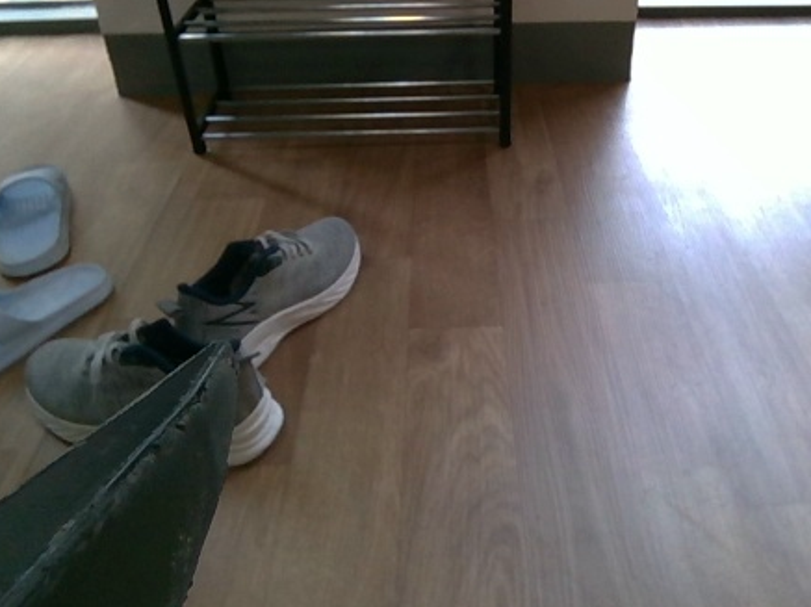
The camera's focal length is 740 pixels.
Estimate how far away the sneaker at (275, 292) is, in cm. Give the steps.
Actual size ≈ 11.0 cm
Edge pixels: (236, 243), (301, 324)
Size in pixels = √((301 − 236)² + (324 − 243)²) = 104 px
Distance = focal length × actual size / size in pixels = 740 × 11.0 / 104 = 78.3 cm
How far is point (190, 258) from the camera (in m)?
0.906
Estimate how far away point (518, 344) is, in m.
0.791
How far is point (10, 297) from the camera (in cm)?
82.0
